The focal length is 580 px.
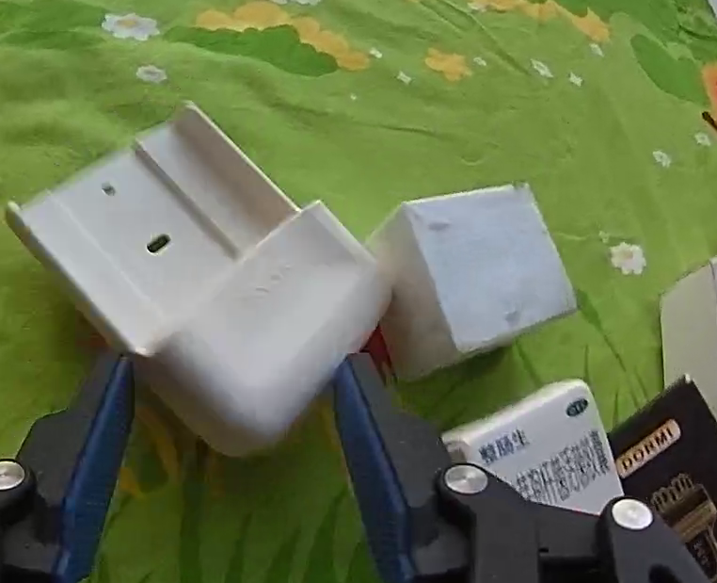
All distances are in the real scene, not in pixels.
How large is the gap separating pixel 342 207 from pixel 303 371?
0.231ft

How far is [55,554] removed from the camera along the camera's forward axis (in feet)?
0.21

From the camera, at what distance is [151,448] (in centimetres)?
13.3

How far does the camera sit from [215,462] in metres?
0.14

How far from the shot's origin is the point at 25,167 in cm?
14.5

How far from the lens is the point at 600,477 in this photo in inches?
5.08

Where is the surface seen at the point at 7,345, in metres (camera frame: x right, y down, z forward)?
(-0.087, 0.016, 0.128)

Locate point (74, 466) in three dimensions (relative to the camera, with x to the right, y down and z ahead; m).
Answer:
(-0.041, 0.028, 0.077)

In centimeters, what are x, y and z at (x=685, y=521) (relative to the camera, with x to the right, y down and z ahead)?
(8.8, 6.1, 12.6)

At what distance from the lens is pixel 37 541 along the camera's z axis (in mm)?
66

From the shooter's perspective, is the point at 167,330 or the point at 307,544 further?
the point at 307,544

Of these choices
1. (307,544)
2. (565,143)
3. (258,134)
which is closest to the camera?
(307,544)

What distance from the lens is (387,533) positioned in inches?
3.27

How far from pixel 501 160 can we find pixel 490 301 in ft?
0.29

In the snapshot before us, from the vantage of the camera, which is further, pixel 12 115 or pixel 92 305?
pixel 12 115

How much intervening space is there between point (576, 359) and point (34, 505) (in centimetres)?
17.0

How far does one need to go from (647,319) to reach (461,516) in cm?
16.6

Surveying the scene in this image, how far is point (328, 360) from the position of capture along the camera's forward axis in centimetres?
12.7

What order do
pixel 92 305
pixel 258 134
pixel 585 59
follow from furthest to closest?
pixel 585 59 → pixel 258 134 → pixel 92 305

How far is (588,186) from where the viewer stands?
22.6 centimetres

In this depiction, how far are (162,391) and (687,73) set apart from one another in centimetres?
35.1

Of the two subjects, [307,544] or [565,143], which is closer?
[307,544]

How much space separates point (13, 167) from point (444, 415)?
0.476 feet
